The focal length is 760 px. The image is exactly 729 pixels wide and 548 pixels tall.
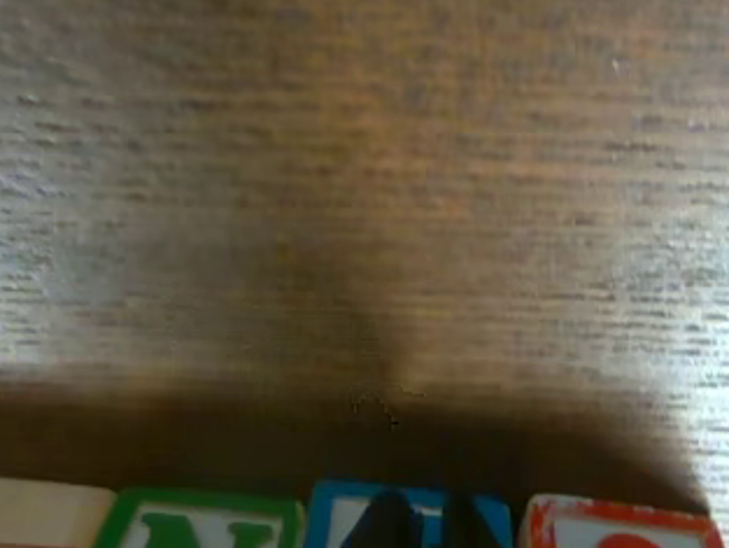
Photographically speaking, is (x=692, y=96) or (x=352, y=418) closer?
(x=692, y=96)

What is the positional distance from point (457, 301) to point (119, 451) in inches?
2.32

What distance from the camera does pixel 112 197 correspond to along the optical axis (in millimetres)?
93

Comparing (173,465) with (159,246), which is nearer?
(159,246)

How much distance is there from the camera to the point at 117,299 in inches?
4.01

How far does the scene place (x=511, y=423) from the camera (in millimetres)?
106

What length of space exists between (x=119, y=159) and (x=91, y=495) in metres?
0.060

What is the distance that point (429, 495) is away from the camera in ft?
0.370

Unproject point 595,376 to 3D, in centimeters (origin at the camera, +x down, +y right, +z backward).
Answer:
(1.4, 3.1, -10.0)

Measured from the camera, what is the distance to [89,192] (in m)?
0.093

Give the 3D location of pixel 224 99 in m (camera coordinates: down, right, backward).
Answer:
(-0.019, -0.015, -0.084)

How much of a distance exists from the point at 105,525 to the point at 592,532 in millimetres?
71

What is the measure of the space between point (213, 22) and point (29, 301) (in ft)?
0.159

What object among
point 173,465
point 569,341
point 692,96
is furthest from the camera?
point 173,465

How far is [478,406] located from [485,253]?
0.084 ft

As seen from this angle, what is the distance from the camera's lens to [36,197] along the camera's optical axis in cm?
9.4

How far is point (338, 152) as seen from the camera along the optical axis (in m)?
0.086

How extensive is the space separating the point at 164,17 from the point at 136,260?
3.2 centimetres

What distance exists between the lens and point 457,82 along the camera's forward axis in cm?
7.9

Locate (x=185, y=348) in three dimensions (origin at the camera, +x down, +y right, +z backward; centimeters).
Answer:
(1.0, -2.4, -10.5)

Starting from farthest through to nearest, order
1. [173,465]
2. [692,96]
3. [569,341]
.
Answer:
[173,465] → [569,341] → [692,96]

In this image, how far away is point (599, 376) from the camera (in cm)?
10.0
